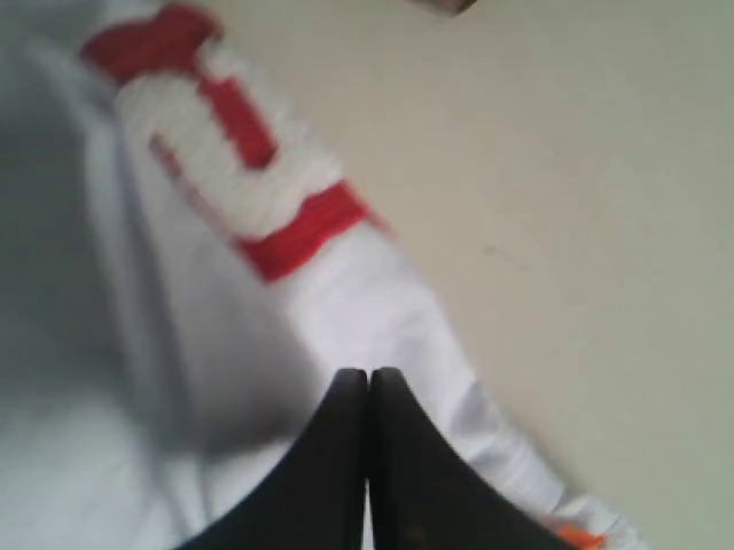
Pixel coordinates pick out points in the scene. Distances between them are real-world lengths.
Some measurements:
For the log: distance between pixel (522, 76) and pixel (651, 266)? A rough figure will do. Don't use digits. eleven centimetres
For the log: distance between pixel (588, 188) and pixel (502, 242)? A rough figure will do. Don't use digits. seven centimetres
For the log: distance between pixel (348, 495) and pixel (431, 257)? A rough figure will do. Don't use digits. fifteen centimetres
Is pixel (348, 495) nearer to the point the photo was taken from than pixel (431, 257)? yes
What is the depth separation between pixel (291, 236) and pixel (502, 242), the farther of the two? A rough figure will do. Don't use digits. nine centimetres
